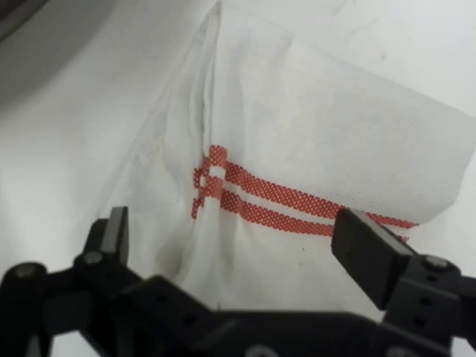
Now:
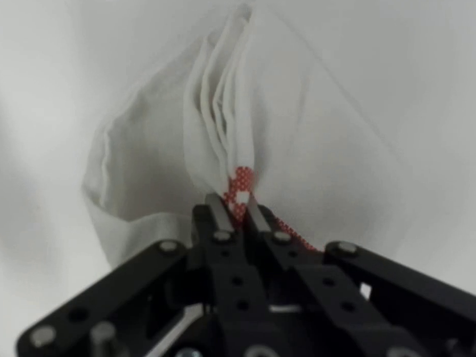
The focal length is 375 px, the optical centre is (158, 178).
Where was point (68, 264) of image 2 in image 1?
out of view
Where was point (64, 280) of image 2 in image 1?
out of view
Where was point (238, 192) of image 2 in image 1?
moved
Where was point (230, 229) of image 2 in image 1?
on the gripper
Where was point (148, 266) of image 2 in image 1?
on the gripper
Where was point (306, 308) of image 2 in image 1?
on the gripper
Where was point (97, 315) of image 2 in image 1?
on the gripper
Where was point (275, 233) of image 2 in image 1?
on the gripper
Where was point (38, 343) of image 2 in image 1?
on the gripper
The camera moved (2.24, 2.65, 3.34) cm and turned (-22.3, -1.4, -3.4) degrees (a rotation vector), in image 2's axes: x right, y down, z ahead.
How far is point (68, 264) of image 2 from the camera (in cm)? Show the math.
Same point in image 1: out of view, so can't triangulate
Estimated depth ≈ 24.6 cm
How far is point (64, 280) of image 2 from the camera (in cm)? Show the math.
Same point in image 1: out of view, so can't triangulate
Estimated depth ≈ 25.2 cm
